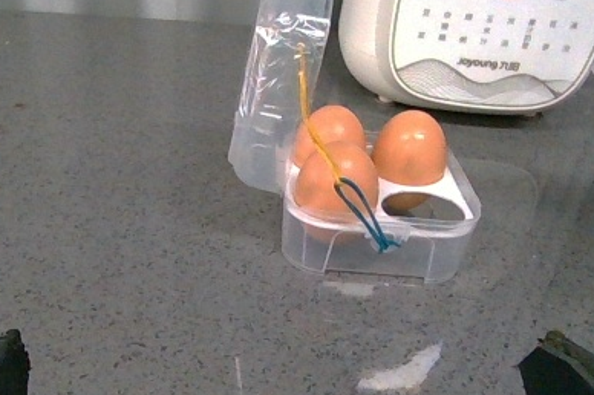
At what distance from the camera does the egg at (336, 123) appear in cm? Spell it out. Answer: Thirty-three centimetres.
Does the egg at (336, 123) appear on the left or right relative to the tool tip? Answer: Right.
